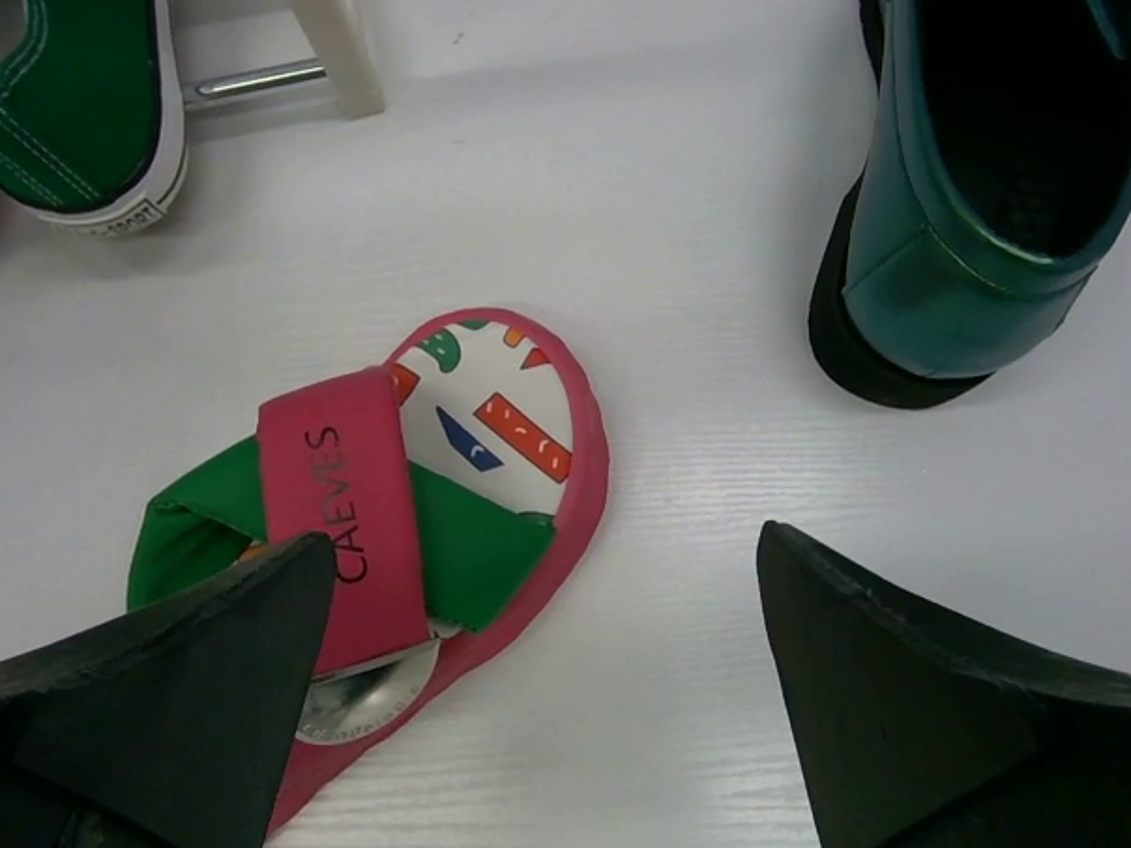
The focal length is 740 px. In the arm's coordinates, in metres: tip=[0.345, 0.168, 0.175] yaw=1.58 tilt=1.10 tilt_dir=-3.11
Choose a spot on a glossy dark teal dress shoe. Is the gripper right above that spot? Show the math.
Glossy dark teal dress shoe: pixel (912, 304)
Going straight down, the gripper lands at: (575, 581)
Error right in the picture ≈ 0.114 m
Error up in the picture ≈ 0.084 m
Picture right, in the arm's axes = (cos(yaw), sin(yaw)) = (cos(1.58), sin(1.58)) = (-0.009, 1.000)
Picture up, in the arm's axes = (-sin(yaw), cos(yaw)) = (-1.000, -0.009)
Move = error right × picture right + error up × picture up = 0.114 × (-0.009, 1.000) + 0.084 × (-1.000, -0.009) = (-0.085, 0.113) m
New position = tip + move = (0.345, 0.168) + (-0.085, 0.113) = (0.260, 0.281) m
Distance to move = √((-0.085)² + 0.113²) = 0.141 m
Lined up (within 0.02 m)? 0.141 ≥ 0.02, so no
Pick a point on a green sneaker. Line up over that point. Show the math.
Green sneaker: pixel (75, 116)
Going straight down, the gripper lands at: (575, 581)
Error right in the picture ≈ -0.159 m
Error up in the picture ≈ 0.147 m
Picture right, in the arm's axes = (cos(yaw), sin(yaw)) = (cos(1.58), sin(1.58)) = (-0.009, 1.000)
Picture up, in the arm's axes = (-sin(yaw), cos(yaw)) = (-1.000, -0.009)
Move = error right × picture right + error up × picture up = -0.159 × (-0.009, 1.000) + 0.147 × (-1.000, -0.009) = (-0.146, -0.160) m
New position = tip + move = (0.345, 0.168) + (-0.146, -0.160) = (0.199, 0.008) m
Distance to move = √((-0.146)² + (-0.160)²) = 0.217 m
Already lined up (within 0.02 m)? 0.217 ≥ 0.02, so no
